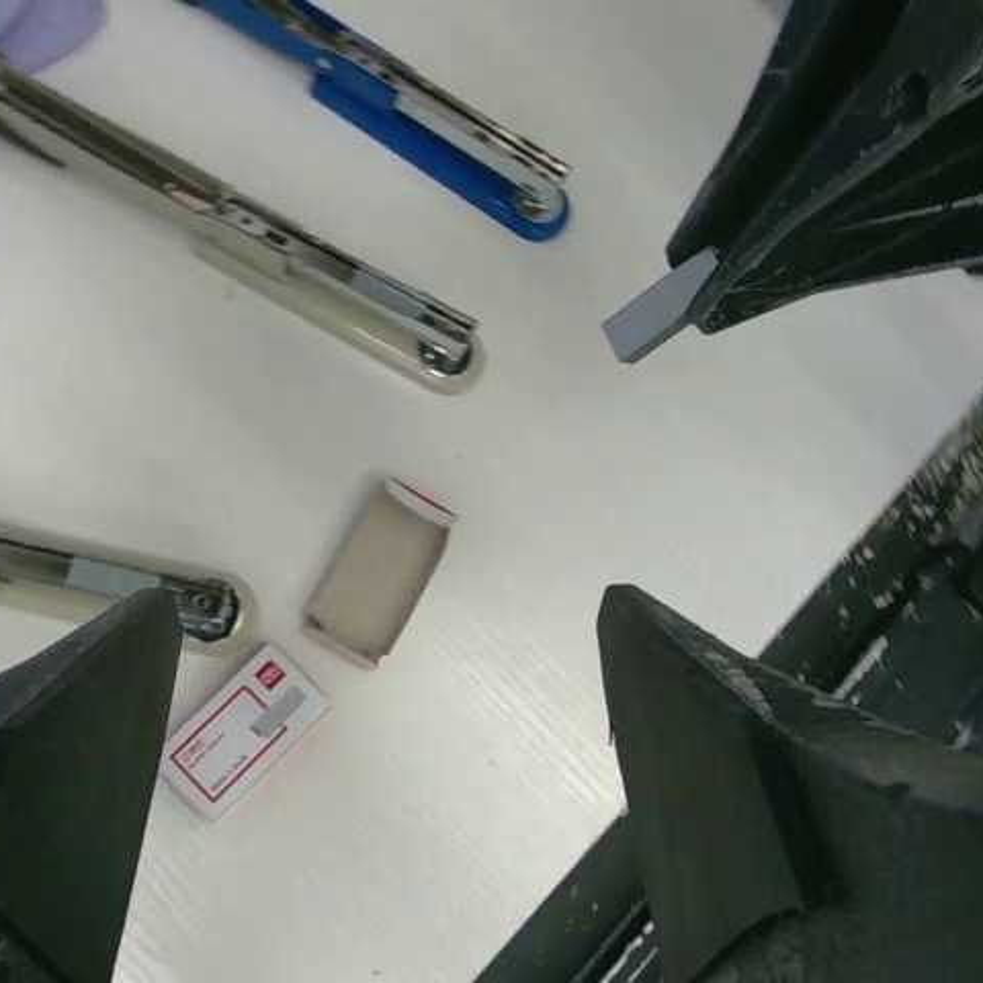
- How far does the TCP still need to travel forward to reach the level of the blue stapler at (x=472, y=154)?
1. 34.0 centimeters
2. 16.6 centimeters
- 1
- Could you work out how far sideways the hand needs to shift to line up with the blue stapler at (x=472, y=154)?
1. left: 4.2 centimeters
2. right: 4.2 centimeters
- 2
